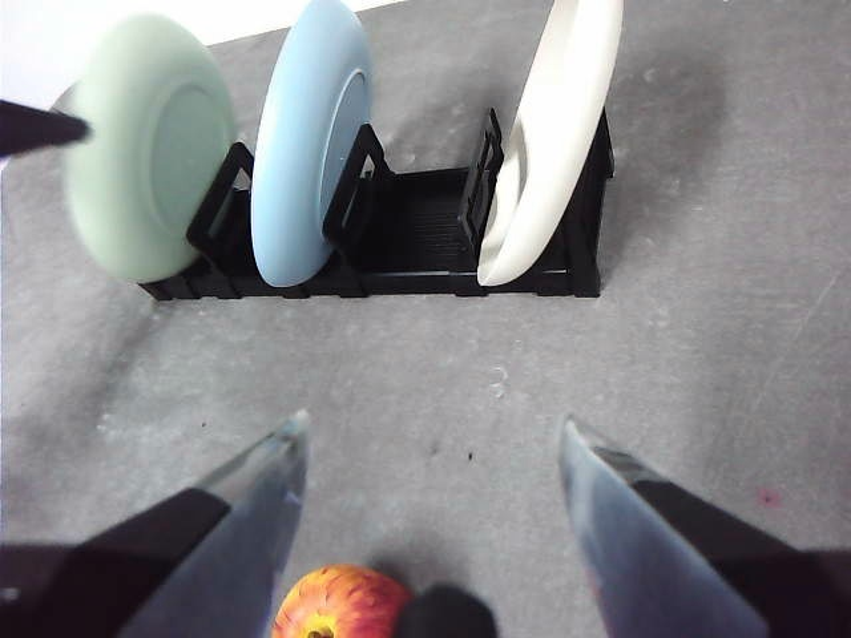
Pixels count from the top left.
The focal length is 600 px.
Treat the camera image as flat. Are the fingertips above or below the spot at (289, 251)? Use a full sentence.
In the camera image, the fingertips are below the spot at (289, 251).
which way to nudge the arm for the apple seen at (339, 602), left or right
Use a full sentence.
In this image, the apple seen at (339, 602) sits on the gripper's left.
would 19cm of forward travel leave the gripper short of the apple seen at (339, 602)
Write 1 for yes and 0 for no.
0
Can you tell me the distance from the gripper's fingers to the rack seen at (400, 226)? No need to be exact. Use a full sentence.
The gap from the gripper tips to the rack seen at (400, 226) is around 37cm.
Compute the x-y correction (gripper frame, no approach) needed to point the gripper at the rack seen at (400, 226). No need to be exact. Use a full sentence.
To center the rack seen at (400, 226) on the tool axis, the gripper moves 3cm to the left and 4cm down.
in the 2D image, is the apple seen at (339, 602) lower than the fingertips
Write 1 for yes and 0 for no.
1.
